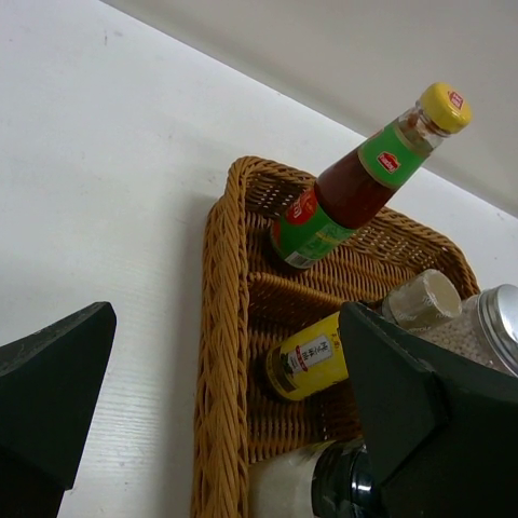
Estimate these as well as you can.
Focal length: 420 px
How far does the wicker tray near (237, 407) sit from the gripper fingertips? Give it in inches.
4.3 in
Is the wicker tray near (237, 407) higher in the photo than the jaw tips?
no
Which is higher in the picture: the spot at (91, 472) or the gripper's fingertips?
the gripper's fingertips
